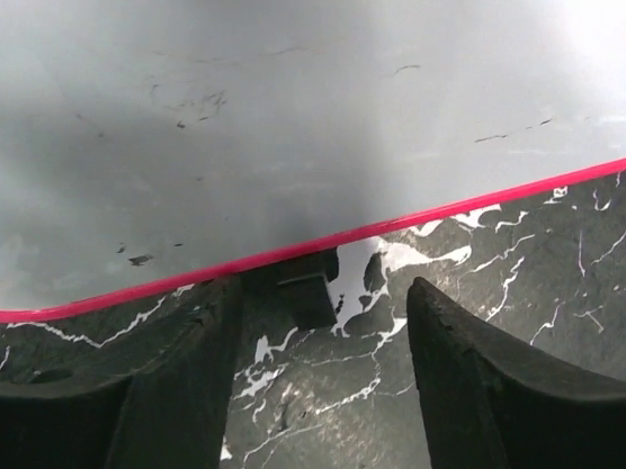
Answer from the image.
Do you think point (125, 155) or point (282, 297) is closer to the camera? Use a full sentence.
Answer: From the camera's viewpoint, the closer of point (125, 155) and point (282, 297) is point (125, 155).
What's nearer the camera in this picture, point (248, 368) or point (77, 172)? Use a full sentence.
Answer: From the camera's viewpoint, the closer of point (248, 368) and point (77, 172) is point (77, 172).
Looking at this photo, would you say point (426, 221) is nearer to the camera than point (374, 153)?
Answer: no
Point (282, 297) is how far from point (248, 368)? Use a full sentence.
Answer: Going straight from point (248, 368) to point (282, 297) covers 2.9 cm.
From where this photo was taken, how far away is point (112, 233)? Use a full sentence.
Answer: From where the picture was taken, point (112, 233) is about 11.6 cm away.
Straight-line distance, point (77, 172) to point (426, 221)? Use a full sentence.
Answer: Going straight from point (77, 172) to point (426, 221) covers 9.8 cm.
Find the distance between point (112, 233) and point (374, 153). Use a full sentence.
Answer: A string stretched from point (112, 233) to point (374, 153) would measure 6.4 cm.
